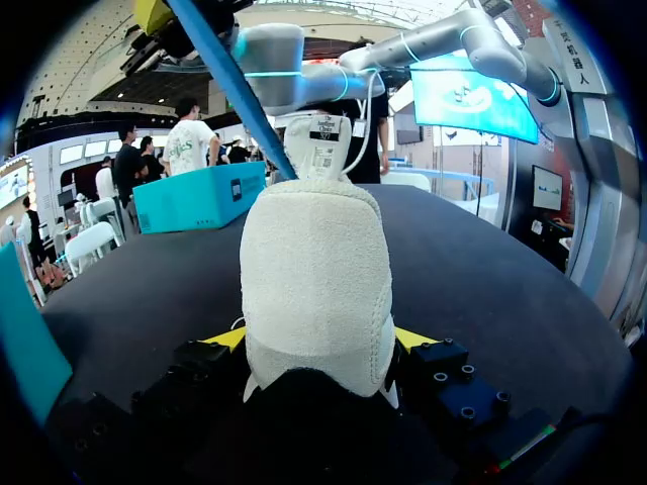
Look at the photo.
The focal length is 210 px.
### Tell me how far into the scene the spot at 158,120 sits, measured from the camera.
About 4523 mm.

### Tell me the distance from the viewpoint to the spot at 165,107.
About 4575 mm.

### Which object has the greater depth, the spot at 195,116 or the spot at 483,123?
The spot at 195,116.

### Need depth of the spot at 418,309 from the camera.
About 179 mm.

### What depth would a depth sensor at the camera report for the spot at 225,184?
About 447 mm.

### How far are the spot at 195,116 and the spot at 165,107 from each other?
About 6438 mm.

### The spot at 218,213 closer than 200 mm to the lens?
No.

